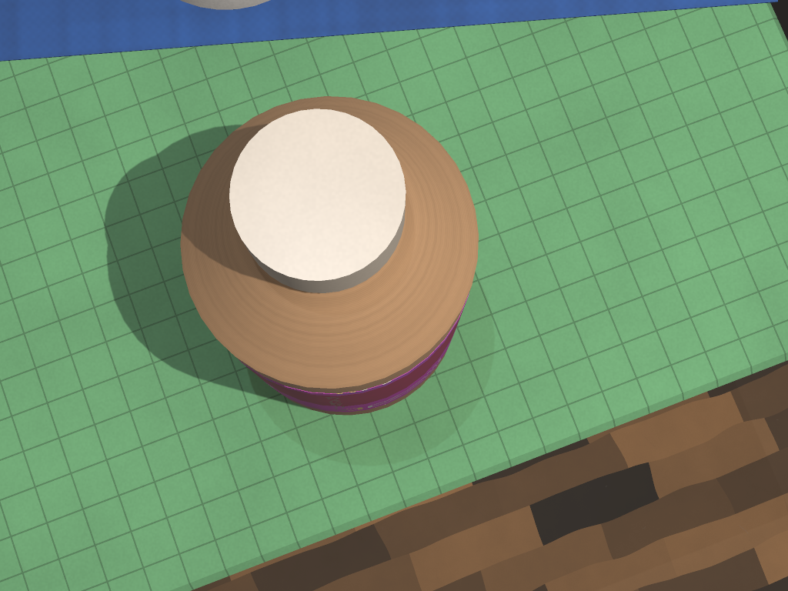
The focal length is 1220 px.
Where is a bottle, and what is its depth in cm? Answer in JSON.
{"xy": [332, 252], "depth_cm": 20.6}
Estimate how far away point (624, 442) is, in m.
1.005
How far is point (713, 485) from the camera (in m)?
1.000
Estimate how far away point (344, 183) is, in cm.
20.8
